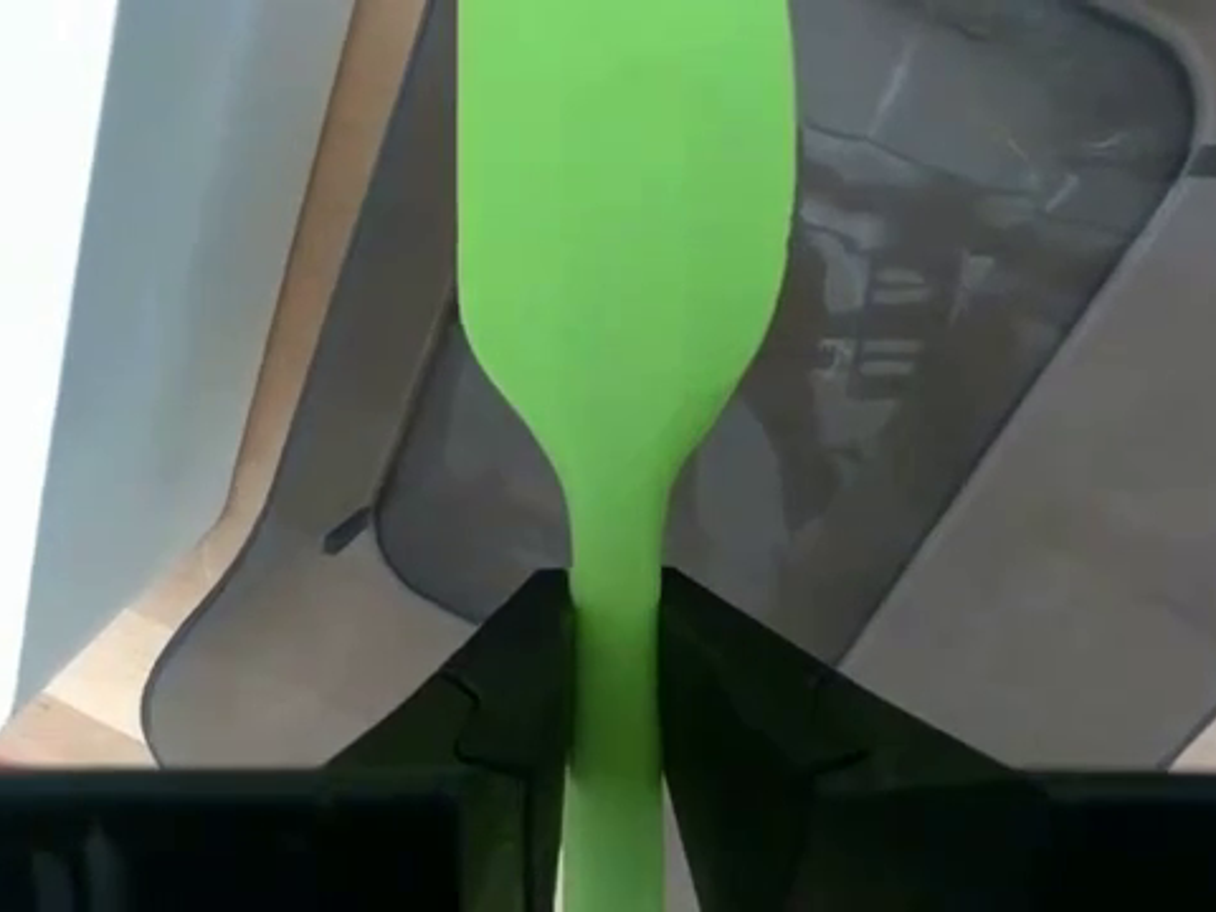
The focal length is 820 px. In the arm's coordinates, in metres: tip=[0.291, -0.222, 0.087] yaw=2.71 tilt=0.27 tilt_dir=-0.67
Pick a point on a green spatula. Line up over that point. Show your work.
Green spatula: at (621, 231)
Where the gripper would land: (604, 606)
Error right in the image ≈ 0.000 m
Error up in the image ≈ 0.047 m
Image right, in the arm's axes = (cos(yaw), sin(yaw)) = (cos(2.71), sin(2.71)) = (-0.908, 0.418)
Image up, in the arm's axes = (-sin(yaw), cos(yaw)) = (-0.418, -0.908)
Move = error right × image right + error up × image up = 0.000 × (-0.908, 0.418) + 0.047 × (-0.418, -0.908) = (-0.020, -0.043) m
Goal = tip + move = (0.291, -0.222) + (-0.020, -0.043) = (0.271, -0.265) m
Length of the move = √((-0.020)² + (-0.043)²) = 0.047 m
Lined up to begin with (within 0.02 m)? 0.047 ≥ 0.02, so no
